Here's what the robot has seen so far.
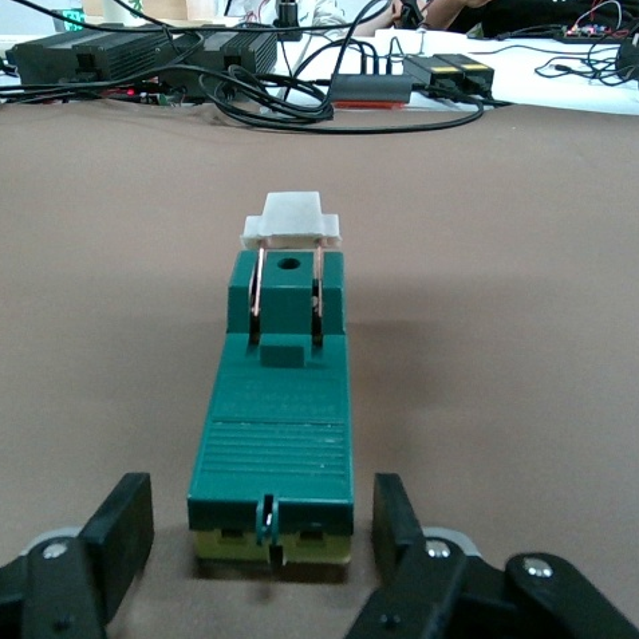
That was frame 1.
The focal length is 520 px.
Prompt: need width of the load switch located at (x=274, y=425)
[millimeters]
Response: 43 mm.

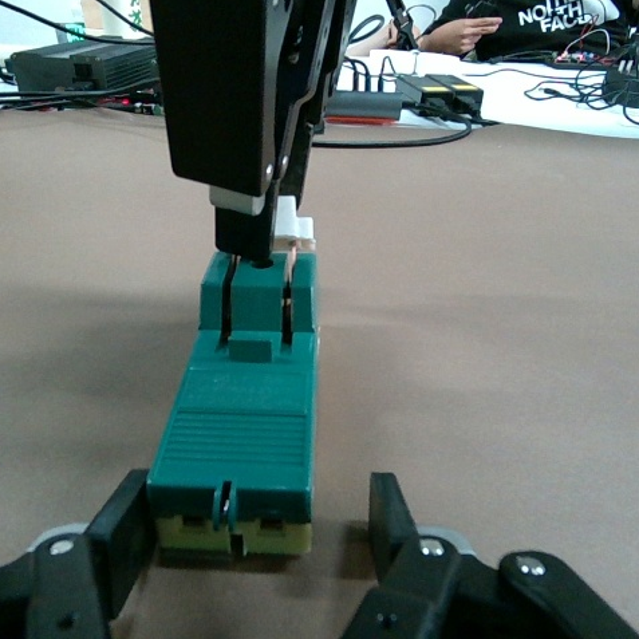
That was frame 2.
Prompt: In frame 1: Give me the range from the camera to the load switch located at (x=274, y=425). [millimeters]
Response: 151 mm.

